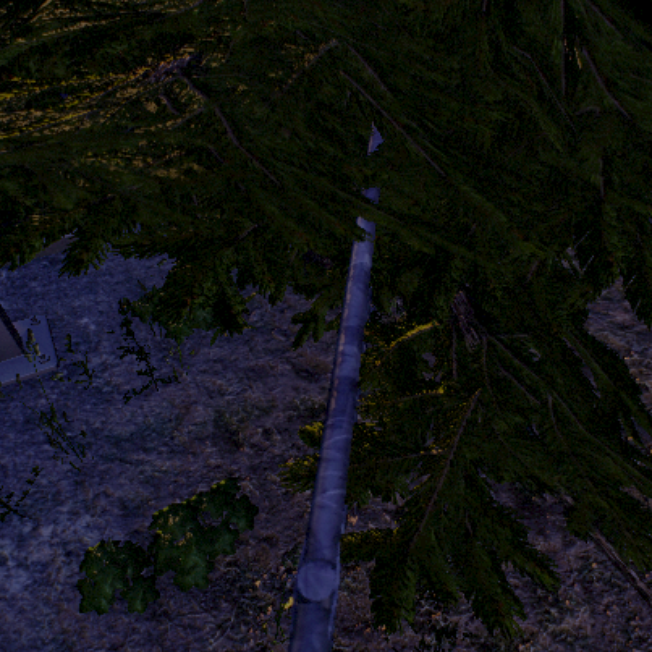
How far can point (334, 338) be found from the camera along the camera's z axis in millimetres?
3690

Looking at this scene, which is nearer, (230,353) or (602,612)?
(602,612)

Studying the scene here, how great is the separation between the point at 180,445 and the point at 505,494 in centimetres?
195

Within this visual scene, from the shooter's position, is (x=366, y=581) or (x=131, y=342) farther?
(x=131, y=342)

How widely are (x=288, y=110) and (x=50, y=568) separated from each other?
2.63 meters

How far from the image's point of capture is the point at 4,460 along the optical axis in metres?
2.97

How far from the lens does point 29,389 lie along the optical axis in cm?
327

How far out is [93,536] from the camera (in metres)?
2.72

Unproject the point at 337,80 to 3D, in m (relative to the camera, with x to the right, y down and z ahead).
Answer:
(0.03, -0.55, 1.23)

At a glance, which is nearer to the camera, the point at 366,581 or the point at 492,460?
the point at 492,460

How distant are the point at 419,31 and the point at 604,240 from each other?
76cm

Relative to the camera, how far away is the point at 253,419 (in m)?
3.24

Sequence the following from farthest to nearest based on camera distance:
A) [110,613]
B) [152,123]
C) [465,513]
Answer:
1. [110,613]
2. [465,513]
3. [152,123]

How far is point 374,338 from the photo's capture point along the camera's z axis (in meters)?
1.44

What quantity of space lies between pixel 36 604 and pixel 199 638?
0.83 m

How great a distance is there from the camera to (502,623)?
0.97 meters

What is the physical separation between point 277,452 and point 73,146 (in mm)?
2563

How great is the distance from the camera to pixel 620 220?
1443 mm

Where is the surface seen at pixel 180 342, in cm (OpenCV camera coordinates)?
(-95, 12, 343)

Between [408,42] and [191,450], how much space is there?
2.43 m

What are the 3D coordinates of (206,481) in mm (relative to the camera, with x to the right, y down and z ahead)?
(-690, 908, 2953)

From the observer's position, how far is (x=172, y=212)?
54 cm

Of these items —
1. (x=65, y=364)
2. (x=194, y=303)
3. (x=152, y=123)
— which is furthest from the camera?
(x=65, y=364)
